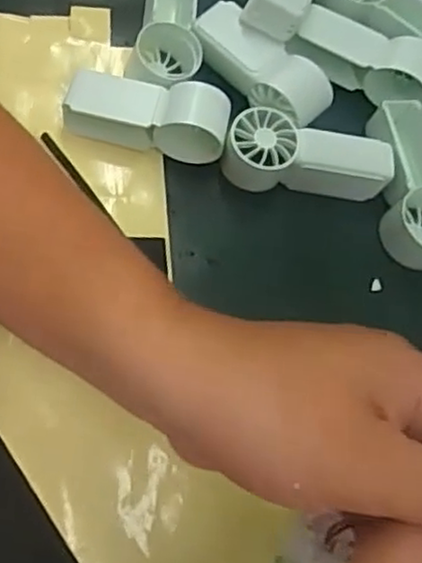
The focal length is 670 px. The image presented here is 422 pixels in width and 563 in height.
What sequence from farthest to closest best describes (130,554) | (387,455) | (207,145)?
(207,145)
(130,554)
(387,455)

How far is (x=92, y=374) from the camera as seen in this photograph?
269 mm

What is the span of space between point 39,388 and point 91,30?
0.699 ft

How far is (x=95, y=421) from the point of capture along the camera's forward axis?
33.9 centimetres

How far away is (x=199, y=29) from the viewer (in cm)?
39.4

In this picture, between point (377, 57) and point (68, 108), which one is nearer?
point (68, 108)

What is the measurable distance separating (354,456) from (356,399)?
0.055 feet

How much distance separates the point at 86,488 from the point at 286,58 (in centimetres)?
25.6

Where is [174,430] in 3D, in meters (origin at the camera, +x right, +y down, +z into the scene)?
(-0.014, 0.049, 0.252)

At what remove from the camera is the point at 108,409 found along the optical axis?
34.0 centimetres

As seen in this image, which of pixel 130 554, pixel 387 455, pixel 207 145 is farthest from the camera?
pixel 207 145

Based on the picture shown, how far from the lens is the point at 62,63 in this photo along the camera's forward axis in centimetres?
39.3

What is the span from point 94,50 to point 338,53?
5.84 inches

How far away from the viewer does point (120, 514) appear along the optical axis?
337 millimetres

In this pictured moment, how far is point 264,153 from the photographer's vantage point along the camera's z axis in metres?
0.37

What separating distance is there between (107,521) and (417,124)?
27.3 cm

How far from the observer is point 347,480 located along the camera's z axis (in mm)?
234

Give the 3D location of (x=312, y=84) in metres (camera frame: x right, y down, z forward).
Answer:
(0.060, -0.117, 0.400)

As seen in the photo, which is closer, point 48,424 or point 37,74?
point 48,424

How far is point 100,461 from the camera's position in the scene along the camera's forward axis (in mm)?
338

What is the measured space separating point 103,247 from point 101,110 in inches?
5.09

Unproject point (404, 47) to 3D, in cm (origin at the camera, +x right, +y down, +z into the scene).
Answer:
(11.8, -14.4, 41.5)
